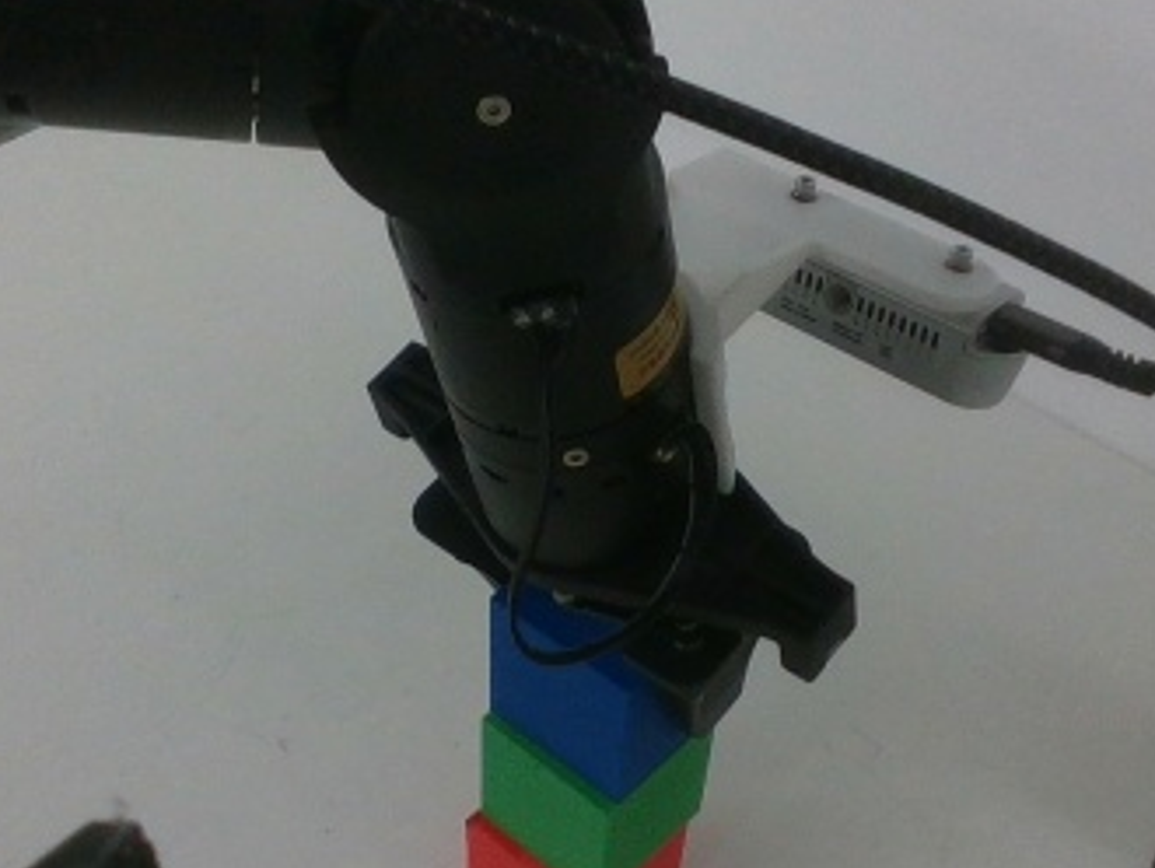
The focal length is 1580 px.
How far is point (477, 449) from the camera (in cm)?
33.1
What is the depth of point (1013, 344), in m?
0.347
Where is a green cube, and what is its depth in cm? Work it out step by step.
Position in the image: (593, 838)
Opposite edges: (485, 803), (684, 826)
Size in the image = √((684 − 485)² + (826 − 803)²) = 200 px
Actual size ≈ 6.1 cm
Distance = focal length × actual size ÷ size in the image = 1580 × 6.1 ÷ 200 = 48.2 cm
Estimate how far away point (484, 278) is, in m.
0.277
